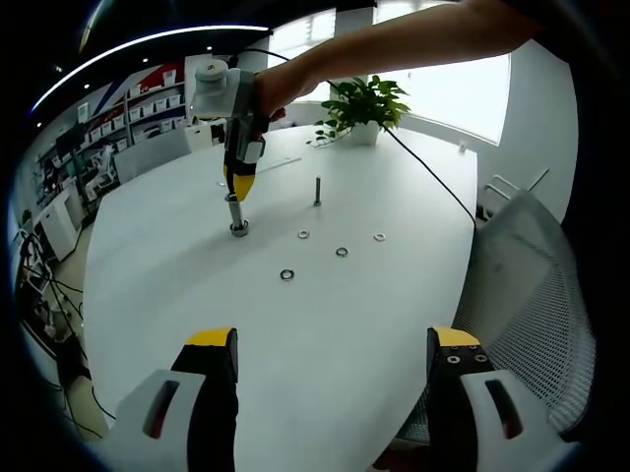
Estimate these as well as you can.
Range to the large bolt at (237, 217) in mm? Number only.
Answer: 314
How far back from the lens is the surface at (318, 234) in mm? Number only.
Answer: 344
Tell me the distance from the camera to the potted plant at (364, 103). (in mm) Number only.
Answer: 764
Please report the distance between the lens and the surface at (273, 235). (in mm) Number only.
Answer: 337
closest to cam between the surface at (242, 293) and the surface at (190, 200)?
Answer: surface at (242, 293)
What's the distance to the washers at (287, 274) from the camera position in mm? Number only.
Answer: 273
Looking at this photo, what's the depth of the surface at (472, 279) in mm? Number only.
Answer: 281
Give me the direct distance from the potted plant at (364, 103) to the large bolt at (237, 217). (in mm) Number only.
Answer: 786
